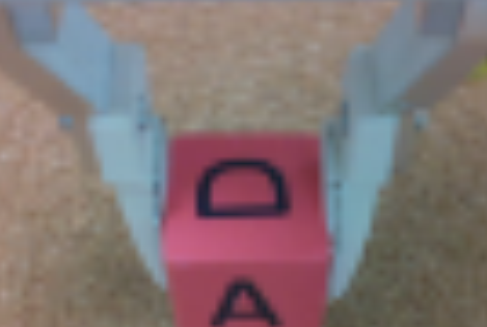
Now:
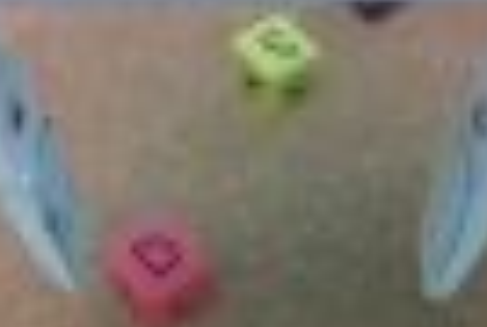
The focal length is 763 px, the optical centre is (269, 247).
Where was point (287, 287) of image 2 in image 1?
[409, 289]
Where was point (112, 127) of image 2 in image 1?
[257, 33]
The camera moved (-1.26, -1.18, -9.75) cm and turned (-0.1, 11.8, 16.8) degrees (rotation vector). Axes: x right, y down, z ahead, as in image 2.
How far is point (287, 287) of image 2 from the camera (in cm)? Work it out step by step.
Match in image 1: (409, 289)
Lens distortion: small
Without the rotation = (409, 289) rotated by (0.1, -11.8, -16.8) degrees = (258, 268)
Disparity in x = 258 − 287 = -29 px
Pixels from centre = 258 − 269 = -11 px
Depth = (focal length × move right − pixels from centre × move ahead) ÷ disparity = (763 × (-1.26) − (-11) × (-9.75)) ÷ (-29) = (-961.38 − 107.25) ÷ (-29) = -1068.63 ÷ (-29) = 36.8 cm
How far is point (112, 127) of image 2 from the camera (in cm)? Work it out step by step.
Match in image 1: (257, 33)
Lens distortion: small
Without the rotation = (257, 33) rotated by (0.1, -11.8, -16.8) degrees = (35, 61)
Disparity in x = 35 − 112 = -77 px
Pixels from centre = 35 − 269 = -234 px
Depth = (focal length × move right − pixels from centre × move ahead) ÷ disparity = (763 × (-1.26) − (-234) × (-9.75)) ÷ (-77) = (-961.38 − 2281.5) ÷ (-77) = -3242.88 ÷ (-77) = 42.1 cm
